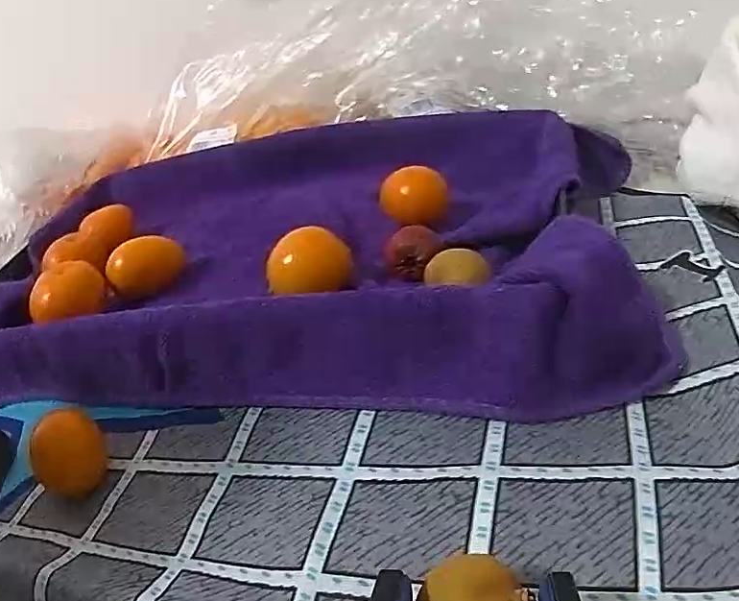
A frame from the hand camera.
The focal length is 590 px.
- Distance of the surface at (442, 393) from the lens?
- About 0.181m.
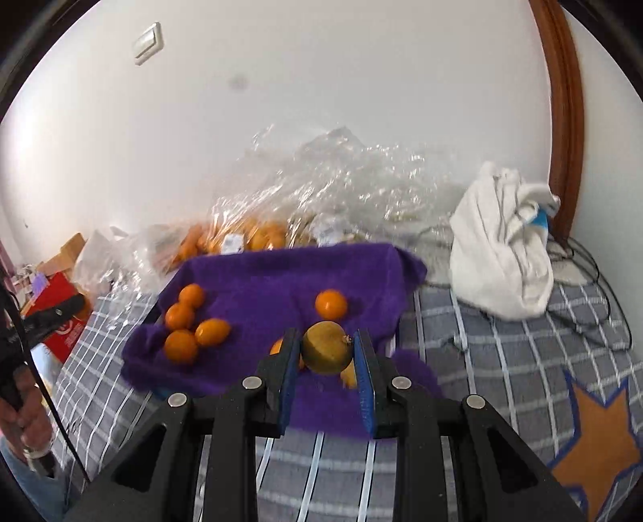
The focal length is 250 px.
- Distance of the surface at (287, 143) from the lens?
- About 0.393m.
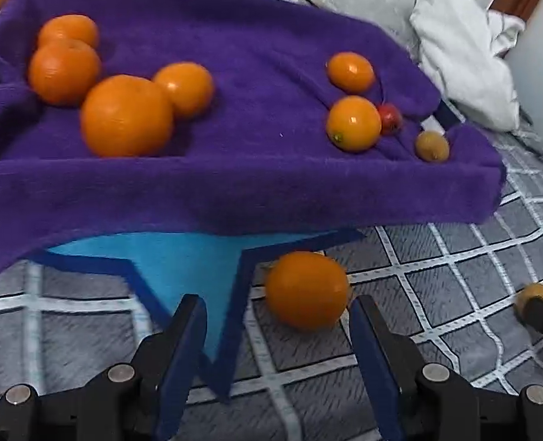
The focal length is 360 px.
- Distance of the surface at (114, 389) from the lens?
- About 0.068m.
